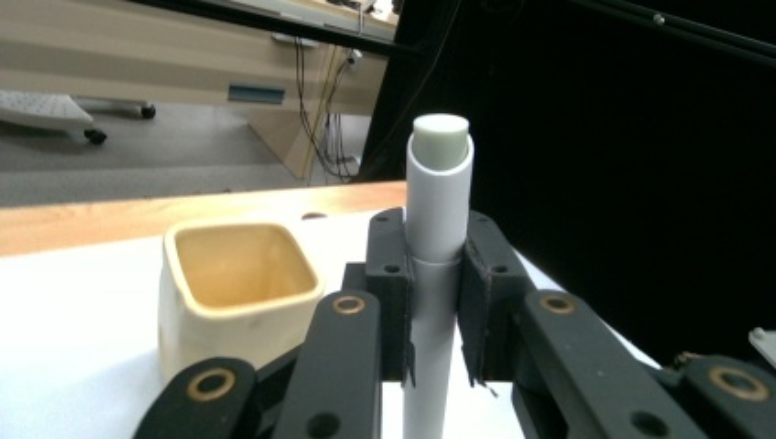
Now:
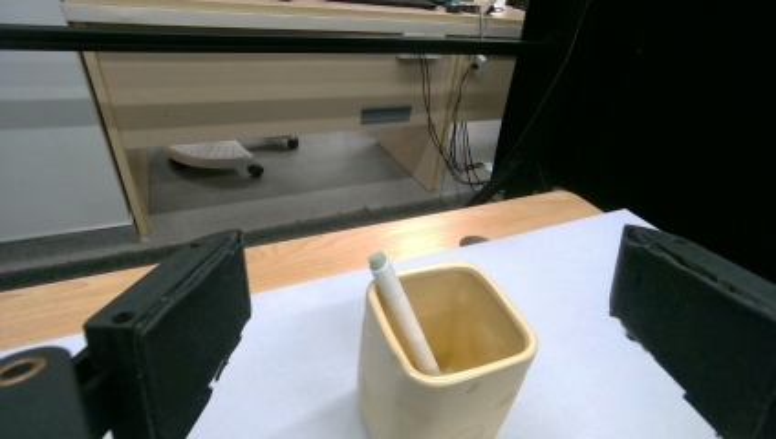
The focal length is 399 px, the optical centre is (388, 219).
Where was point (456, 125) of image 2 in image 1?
[330, 116]
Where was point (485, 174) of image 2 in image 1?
[355, 168]
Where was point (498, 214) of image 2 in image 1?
[344, 196]
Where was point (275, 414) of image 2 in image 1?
[55, 372]
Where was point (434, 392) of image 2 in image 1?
[214, 325]
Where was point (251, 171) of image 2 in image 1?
[89, 136]
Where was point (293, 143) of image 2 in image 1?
[149, 112]
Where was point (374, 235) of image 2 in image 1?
[212, 204]
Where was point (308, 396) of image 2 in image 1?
[101, 353]
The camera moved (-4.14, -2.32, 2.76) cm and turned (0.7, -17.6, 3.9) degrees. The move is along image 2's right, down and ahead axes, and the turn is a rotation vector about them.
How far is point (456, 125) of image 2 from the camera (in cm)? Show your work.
Same point in image 1: (330, 116)
Lens distortion: small
Without the rotation = (330, 116) rotated by (-0.7, 17.6, -3.9) degrees = (447, 121)
Parallax in x = 447 - 456 = -9 px, too small to triangulate
Depth by eye ≈ 177.6 cm
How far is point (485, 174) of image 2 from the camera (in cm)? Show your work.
Same point in image 1: (355, 168)
Lens distortion: small
Without the rotation = (355, 168) rotated by (-0.7, 17.6, -3.9) degrees = (476, 170)
Parallax in x = 476 - 485 = -9 px, too small to triangulate
Depth by eye ≈ 200.9 cm
